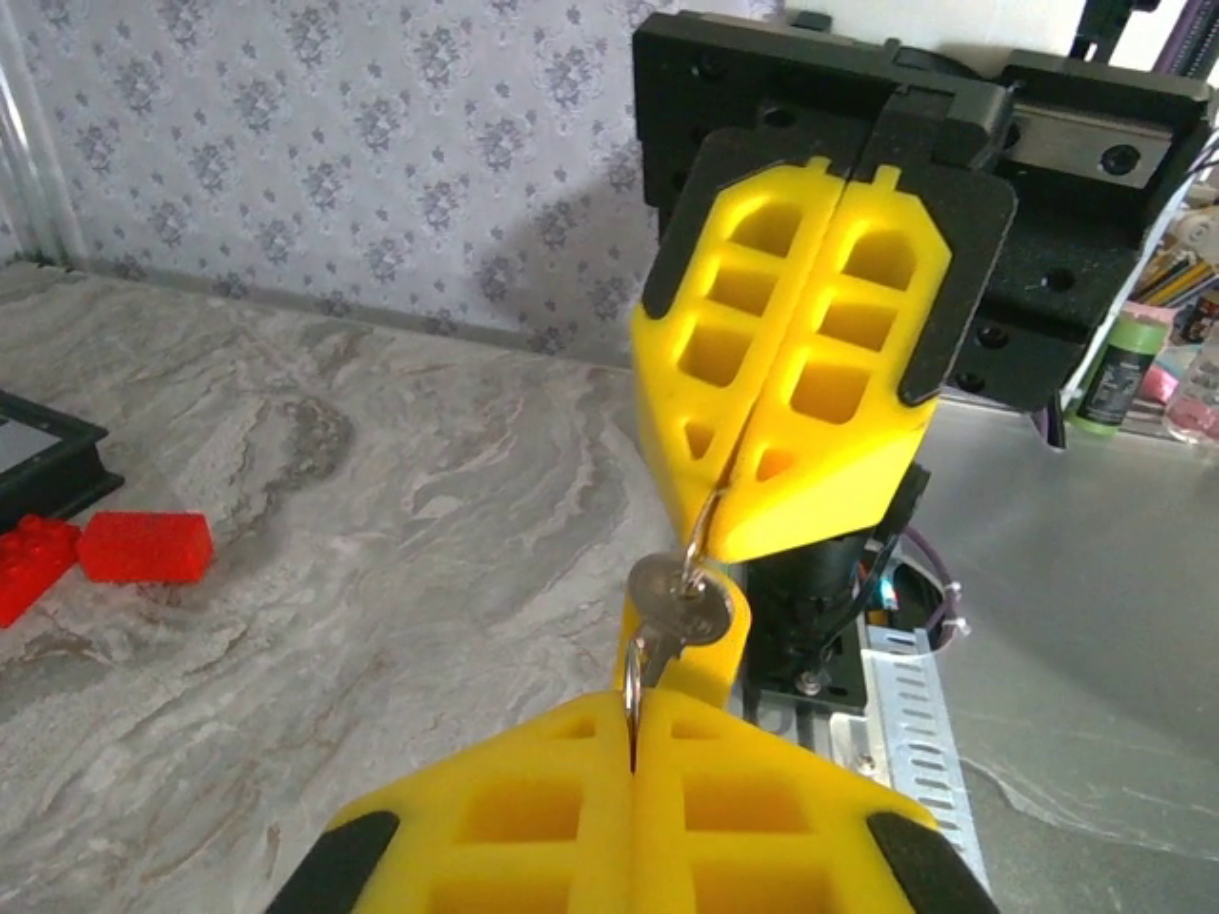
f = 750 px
Prompt: Compare the depth of the red block at (128, 547) and the bottle at (1191, 417). Which is farther? Answer in JSON.
Response: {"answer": "bottle"}

Prompt: the depth at the key at (682, 608)? Measure in inches. Answer in JSON.
Response: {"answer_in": 5}

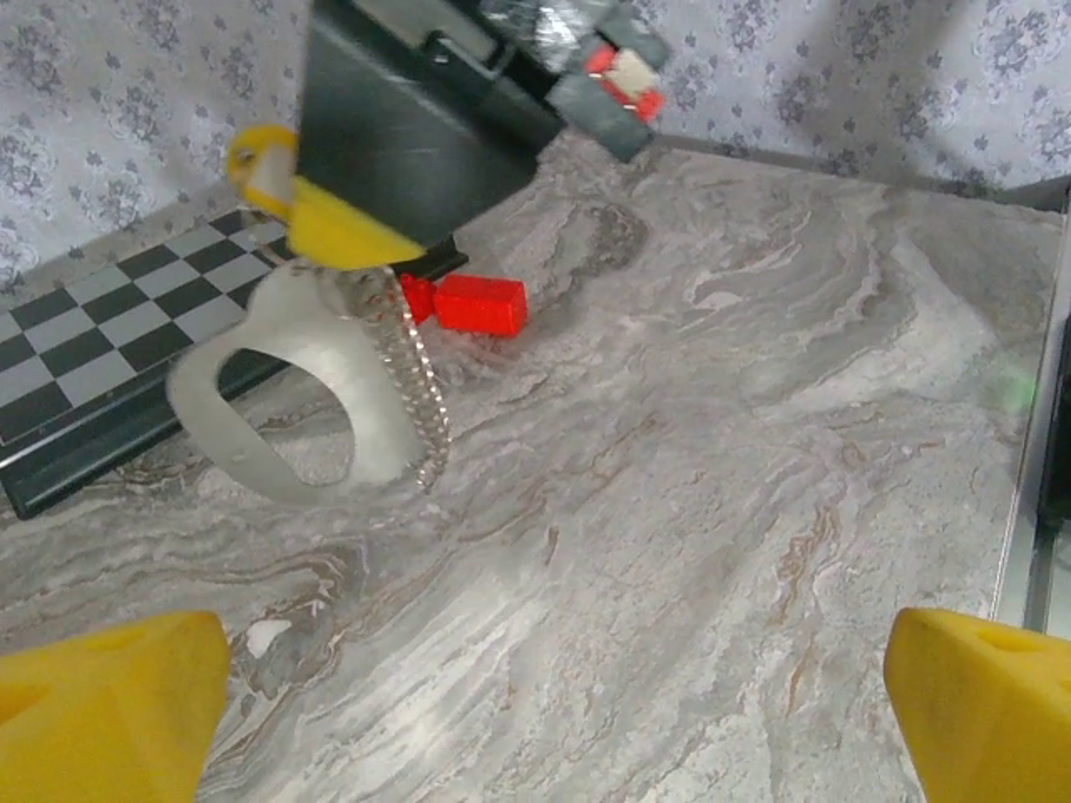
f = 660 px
Prompt: the depth at the smooth red block at (477, 305)? Measure in inches. Answer in JSON.
Response: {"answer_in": 18}

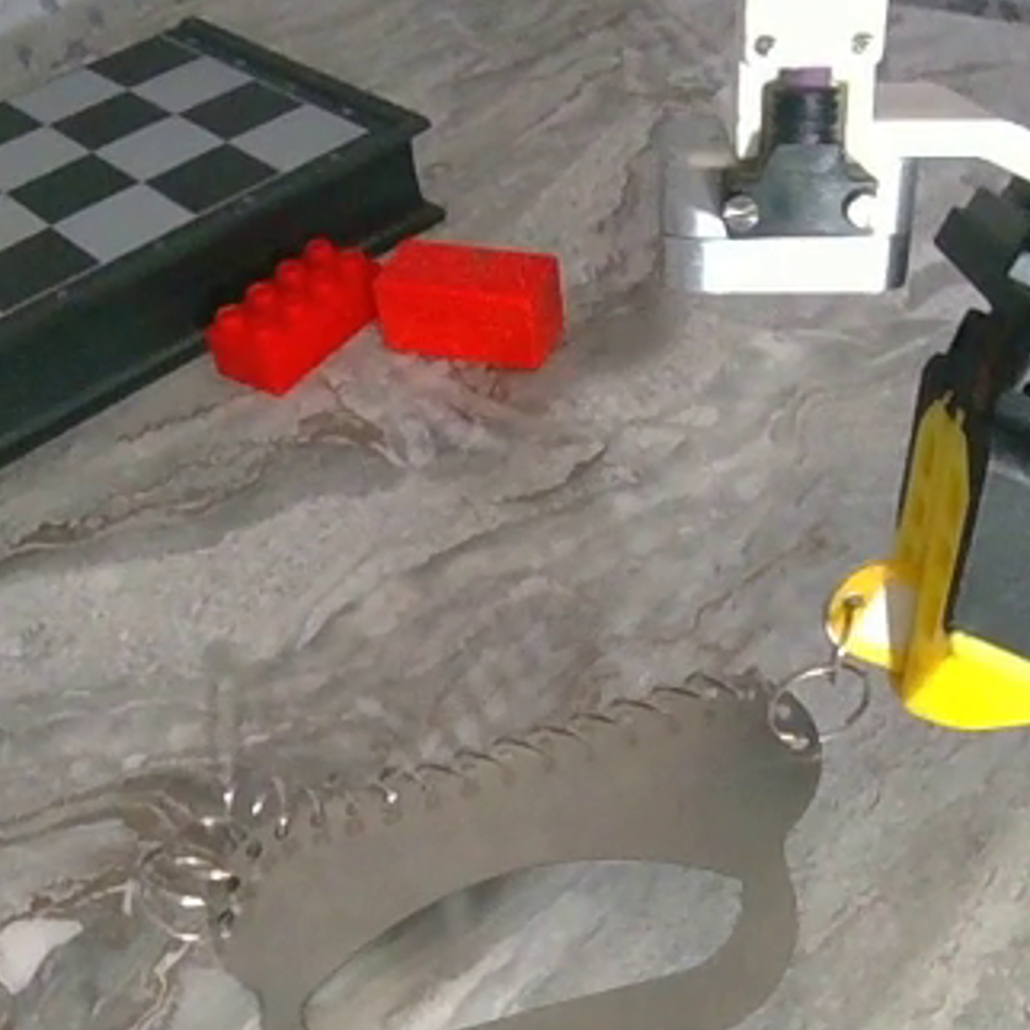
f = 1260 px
Prompt: the depth at the red block at (449, 299)? Measure in inches. Answer in JSON.
Response: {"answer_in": 17}

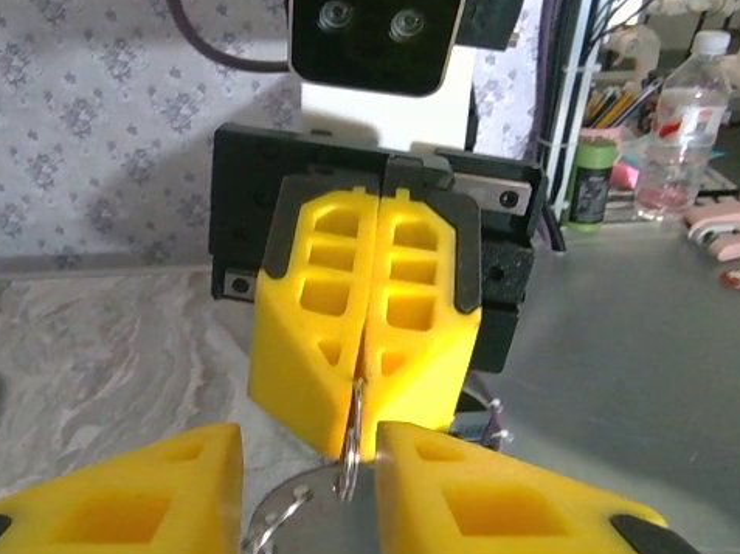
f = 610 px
Prompt: the depth at the bottle at (691, 107)? Measure in inches. Answer in JSON.
Response: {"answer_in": 27}

